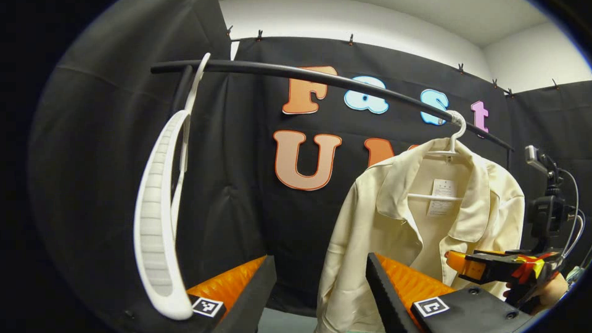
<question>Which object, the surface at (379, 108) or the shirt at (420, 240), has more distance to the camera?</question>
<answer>surface at (379, 108)</answer>
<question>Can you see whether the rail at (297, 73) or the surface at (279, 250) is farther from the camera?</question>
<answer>surface at (279, 250)</answer>
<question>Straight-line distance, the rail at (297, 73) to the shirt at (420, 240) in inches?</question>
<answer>13.9</answer>
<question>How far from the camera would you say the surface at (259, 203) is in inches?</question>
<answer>40.5</answer>
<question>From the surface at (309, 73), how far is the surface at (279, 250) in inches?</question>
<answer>39.9</answer>
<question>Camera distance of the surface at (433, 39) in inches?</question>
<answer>32.6</answer>
